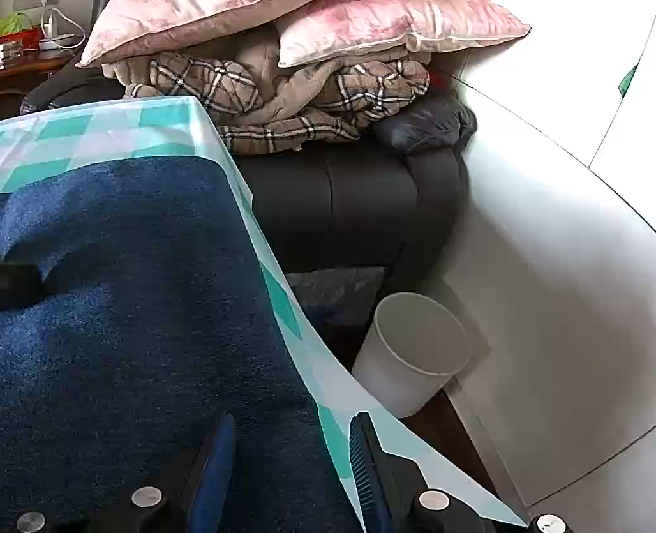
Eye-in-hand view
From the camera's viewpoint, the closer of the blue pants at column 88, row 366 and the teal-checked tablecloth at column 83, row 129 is the blue pants.
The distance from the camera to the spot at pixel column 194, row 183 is 0.158 m.
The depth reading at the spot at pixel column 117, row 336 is 0.105 m.
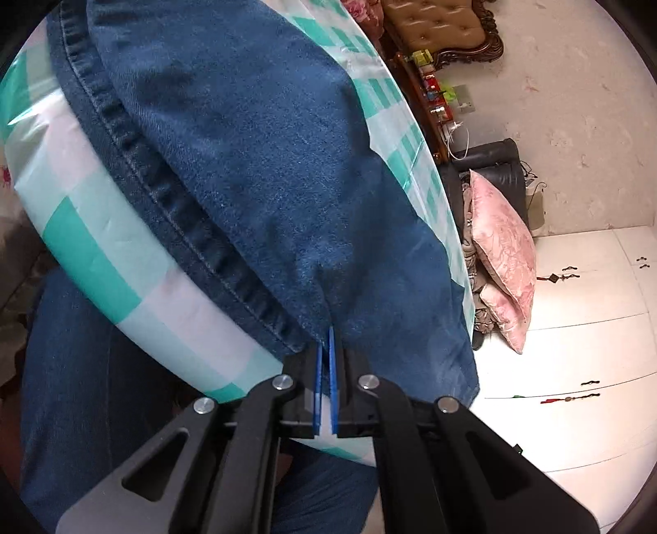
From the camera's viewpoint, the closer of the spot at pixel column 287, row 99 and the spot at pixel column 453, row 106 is the spot at pixel column 287, row 99.
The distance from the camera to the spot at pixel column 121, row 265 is 0.070 m.
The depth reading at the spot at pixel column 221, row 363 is 0.103 m.
